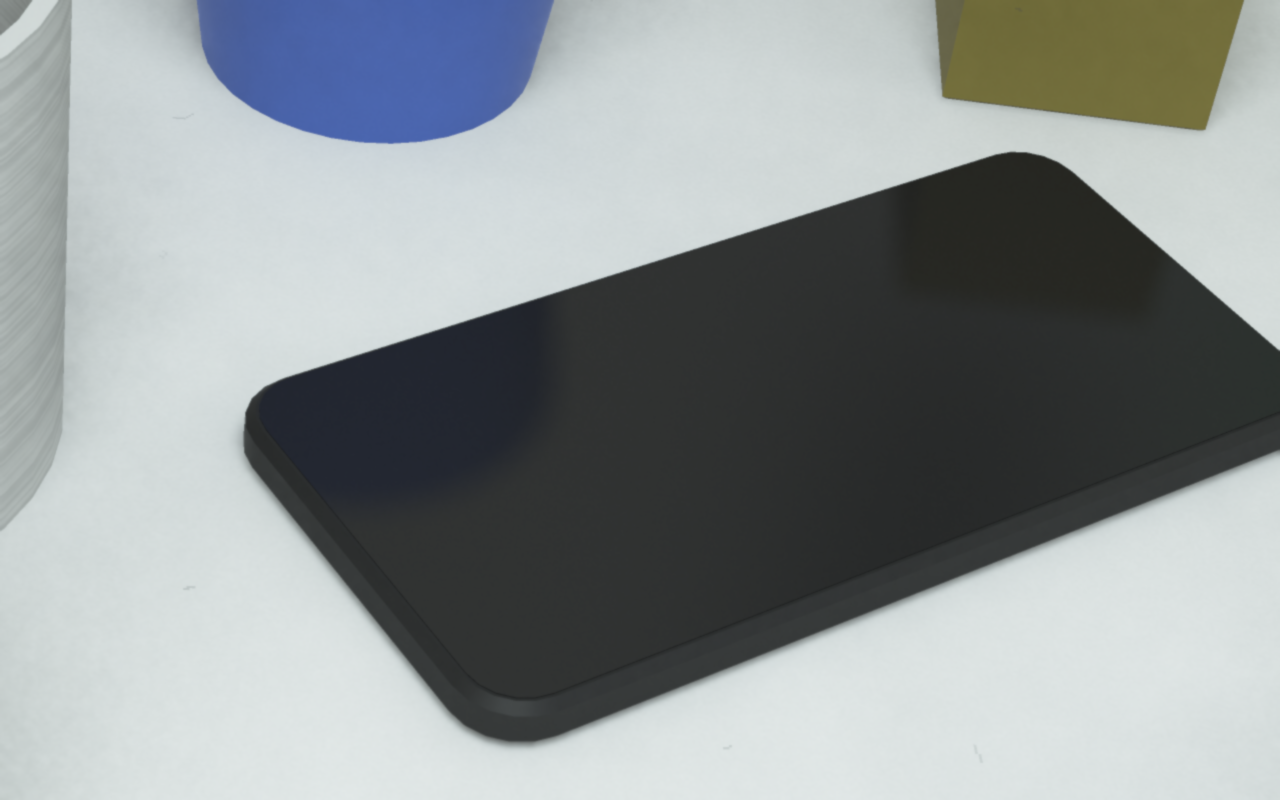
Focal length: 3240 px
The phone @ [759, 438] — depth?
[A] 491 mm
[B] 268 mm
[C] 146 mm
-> A
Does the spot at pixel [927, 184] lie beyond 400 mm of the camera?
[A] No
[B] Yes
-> B
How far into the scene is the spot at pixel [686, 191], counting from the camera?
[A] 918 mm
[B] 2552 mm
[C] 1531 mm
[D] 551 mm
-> D
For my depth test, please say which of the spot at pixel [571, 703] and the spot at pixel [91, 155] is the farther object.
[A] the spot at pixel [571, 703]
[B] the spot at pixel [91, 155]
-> B
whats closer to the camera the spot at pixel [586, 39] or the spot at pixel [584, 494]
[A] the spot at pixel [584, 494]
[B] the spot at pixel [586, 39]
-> A
